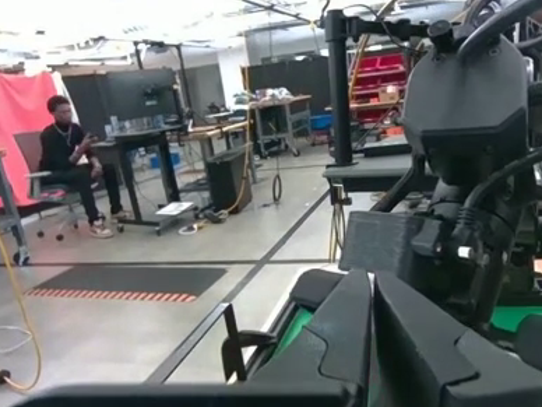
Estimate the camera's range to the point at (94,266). 3.83 metres
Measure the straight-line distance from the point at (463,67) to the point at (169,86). 4.33 metres
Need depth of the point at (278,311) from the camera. 0.76 metres
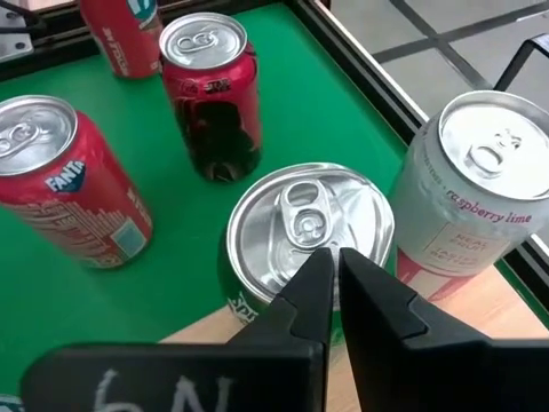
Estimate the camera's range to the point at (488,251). 0.15 metres
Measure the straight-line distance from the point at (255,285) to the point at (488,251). 0.10 metres
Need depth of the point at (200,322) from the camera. 0.23 metres
